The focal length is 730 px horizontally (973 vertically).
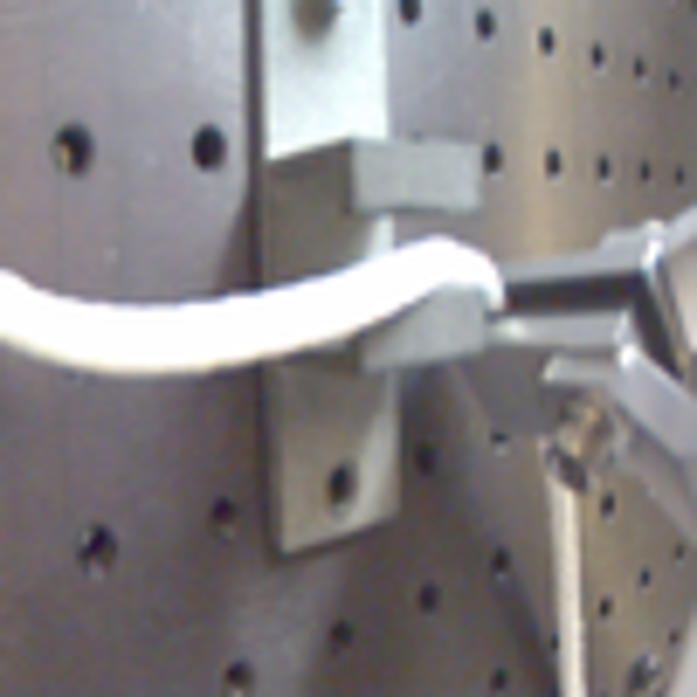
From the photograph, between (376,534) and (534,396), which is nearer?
(534,396)

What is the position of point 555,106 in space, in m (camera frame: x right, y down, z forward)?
(0.055, -0.048, 0.184)

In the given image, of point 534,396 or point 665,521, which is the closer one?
point 534,396

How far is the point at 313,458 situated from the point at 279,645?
0.029 meters

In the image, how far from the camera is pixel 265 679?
5.28 inches

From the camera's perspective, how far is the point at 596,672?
20.8 centimetres

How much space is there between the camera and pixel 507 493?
176 millimetres

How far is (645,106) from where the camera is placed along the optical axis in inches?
8.44

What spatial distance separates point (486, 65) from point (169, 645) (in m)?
0.120

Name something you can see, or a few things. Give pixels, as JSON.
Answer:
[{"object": "grey clip", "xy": [334, 224]}, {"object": "cable", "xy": [134, 320]}]

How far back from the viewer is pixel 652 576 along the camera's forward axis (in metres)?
0.227

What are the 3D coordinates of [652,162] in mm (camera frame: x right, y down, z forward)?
(98, -45, 217)

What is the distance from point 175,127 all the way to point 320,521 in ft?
0.199

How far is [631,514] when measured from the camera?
0.215m

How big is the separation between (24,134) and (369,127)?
0.067 m

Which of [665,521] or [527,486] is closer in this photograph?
[527,486]

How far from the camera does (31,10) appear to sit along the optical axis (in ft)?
0.337

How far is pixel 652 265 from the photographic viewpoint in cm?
11.0
